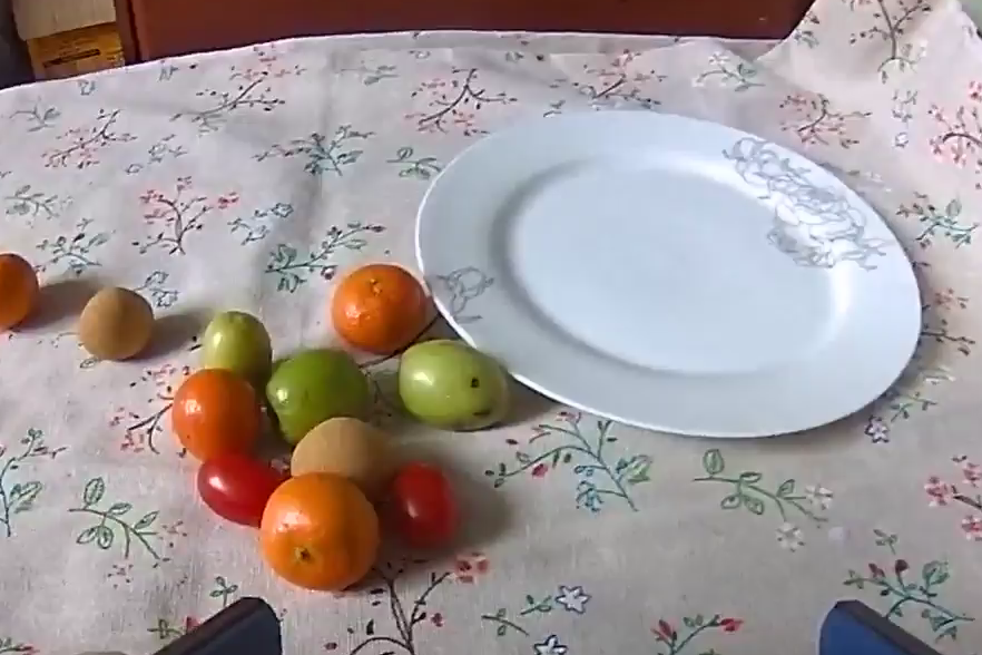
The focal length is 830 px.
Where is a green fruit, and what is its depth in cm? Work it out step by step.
Pixel: (452, 384)
Opposite edges: (399, 384), (509, 384)
Apparent span = 509 - 399 = 110 px
True span ~ 3.6 cm
Depth = focal length * true span / apparent span = 830 * 3.6 / 110 = 27.2 cm
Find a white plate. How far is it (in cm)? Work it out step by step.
Pixel: (675, 274)
Opposite edges: (418, 221), (919, 325)
Apparent span = sqrt((919 - 418)**2 + (325 - 221)**2) = 512 px
True span ~ 20.9 cm
Depth = focal length * true span / apparent span = 830 * 20.9 / 512 = 33.9 cm
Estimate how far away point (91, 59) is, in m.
0.54
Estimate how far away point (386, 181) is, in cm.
39.0
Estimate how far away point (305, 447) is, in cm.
24.5
